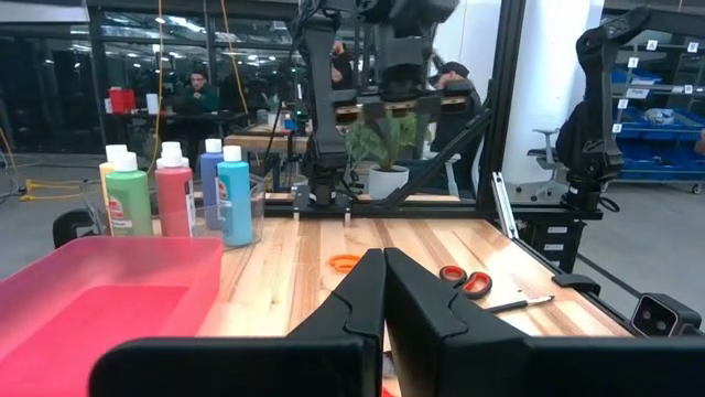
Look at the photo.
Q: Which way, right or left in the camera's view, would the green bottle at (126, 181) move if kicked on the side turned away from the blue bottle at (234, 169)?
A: Right
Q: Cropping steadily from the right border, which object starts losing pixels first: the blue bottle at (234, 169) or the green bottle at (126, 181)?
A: The blue bottle
